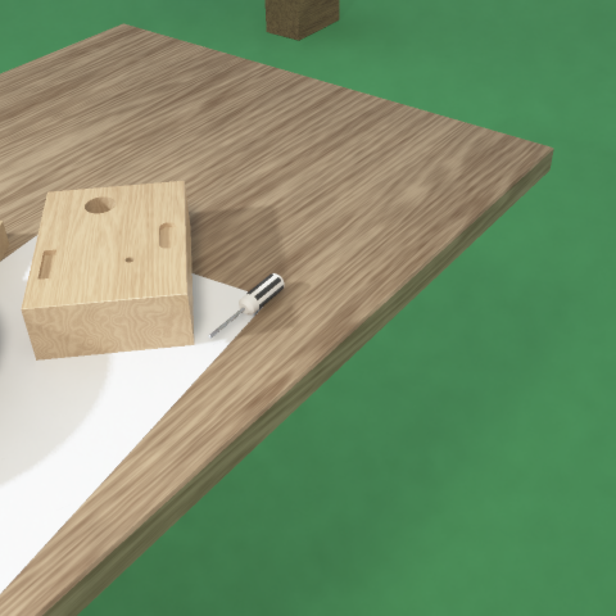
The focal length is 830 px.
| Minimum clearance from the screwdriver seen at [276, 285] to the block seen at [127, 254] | 0.012 m |
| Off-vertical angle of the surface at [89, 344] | 0 degrees |
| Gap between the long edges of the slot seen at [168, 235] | 0.014 m |
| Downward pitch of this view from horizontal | 39 degrees |
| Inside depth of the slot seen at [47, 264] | 0.005 m |
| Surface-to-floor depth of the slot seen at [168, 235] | 0.005 m |
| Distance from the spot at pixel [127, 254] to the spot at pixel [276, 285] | 0.122 m |
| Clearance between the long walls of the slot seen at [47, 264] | 0.010 m |
